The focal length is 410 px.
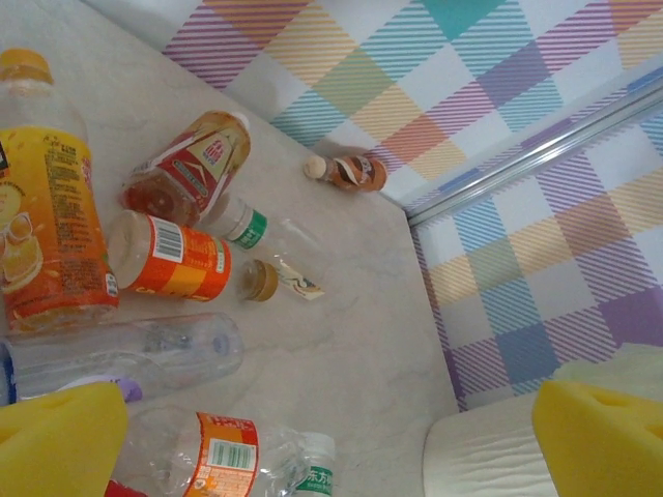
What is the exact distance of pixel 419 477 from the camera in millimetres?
515

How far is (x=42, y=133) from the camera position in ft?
0.845

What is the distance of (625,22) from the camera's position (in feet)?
1.809

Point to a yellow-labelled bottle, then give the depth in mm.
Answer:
(47, 197), 246 mm

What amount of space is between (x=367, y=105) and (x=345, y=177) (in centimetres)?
11.2

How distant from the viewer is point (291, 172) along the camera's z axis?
0.588m

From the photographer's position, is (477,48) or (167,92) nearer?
(167,92)

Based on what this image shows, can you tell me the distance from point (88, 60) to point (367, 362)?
460 millimetres

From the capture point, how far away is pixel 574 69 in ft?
2.011

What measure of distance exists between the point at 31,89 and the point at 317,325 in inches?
13.74

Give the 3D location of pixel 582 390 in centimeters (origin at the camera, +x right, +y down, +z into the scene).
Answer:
(5.3, 2.9, 8.2)

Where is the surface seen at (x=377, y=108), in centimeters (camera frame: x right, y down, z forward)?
(7.9, -21.6, 61.9)

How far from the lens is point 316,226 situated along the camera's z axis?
579mm

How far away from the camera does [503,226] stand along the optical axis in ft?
2.597

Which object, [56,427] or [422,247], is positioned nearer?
[56,427]

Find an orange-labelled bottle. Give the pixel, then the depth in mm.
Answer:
[223, 457], 259 mm

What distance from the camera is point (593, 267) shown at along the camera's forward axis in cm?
67.5

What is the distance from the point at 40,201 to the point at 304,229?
10.73 inches
